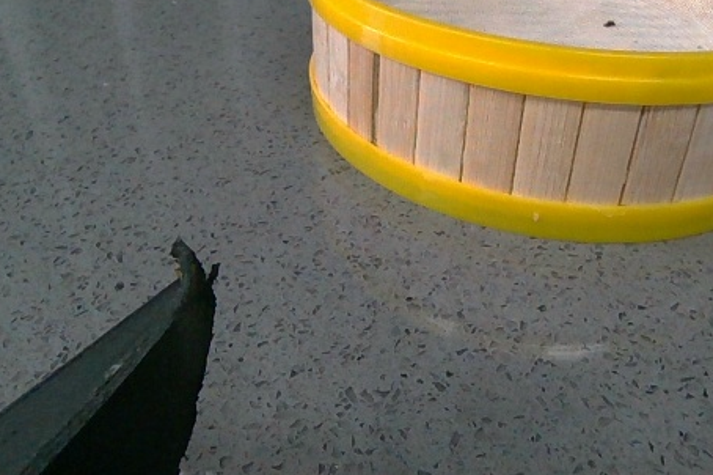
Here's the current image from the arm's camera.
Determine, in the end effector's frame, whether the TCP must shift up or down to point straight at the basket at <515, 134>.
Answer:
down
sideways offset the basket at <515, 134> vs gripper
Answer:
right 2.4 centimetres
